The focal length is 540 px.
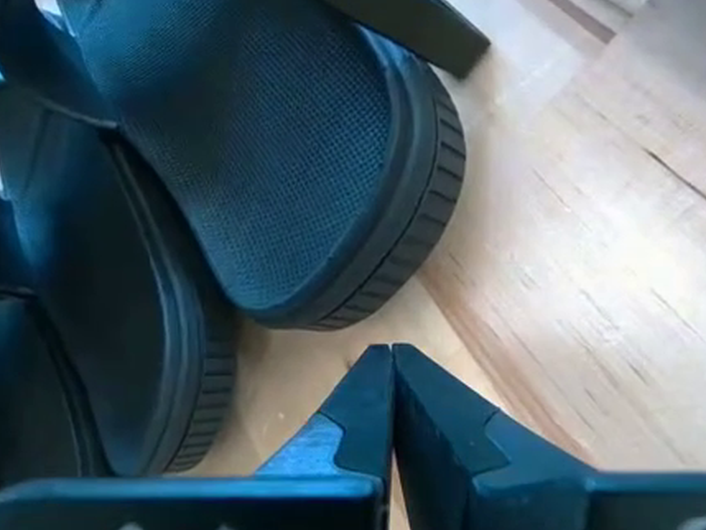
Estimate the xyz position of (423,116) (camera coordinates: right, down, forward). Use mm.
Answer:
(15, -32, 117)

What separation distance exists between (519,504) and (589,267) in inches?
3.14

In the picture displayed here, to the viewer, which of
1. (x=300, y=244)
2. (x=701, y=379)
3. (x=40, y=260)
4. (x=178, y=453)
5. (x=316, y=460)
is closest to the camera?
(x=316, y=460)

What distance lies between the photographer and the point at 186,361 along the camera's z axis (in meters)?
0.160

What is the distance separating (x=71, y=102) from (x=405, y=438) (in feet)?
0.578

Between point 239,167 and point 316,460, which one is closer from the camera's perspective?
point 316,460

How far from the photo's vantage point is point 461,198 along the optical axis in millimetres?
135

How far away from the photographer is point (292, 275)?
5.19 inches

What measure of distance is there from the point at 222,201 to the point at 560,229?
0.089 metres

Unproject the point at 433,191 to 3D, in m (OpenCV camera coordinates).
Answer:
(0.018, -0.016, 0.121)

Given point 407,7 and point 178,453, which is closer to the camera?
point 407,7

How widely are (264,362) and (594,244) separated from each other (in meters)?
0.110

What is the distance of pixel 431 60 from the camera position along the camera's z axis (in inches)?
4.59

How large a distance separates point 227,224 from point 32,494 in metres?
0.118

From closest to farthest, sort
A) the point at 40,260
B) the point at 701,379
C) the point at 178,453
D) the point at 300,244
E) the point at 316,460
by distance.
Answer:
1. the point at 316,460
2. the point at 701,379
3. the point at 300,244
4. the point at 178,453
5. the point at 40,260

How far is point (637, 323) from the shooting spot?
0.108 m

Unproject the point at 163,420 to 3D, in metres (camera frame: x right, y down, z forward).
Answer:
(-0.060, 0.049, 0.166)

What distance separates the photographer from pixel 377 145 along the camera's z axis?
0.118 m

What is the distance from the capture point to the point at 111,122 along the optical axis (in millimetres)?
194

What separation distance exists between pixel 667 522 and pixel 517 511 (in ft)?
0.046

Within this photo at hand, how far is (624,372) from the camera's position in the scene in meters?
0.109

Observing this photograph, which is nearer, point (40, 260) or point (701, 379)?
point (701, 379)

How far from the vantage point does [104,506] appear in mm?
34
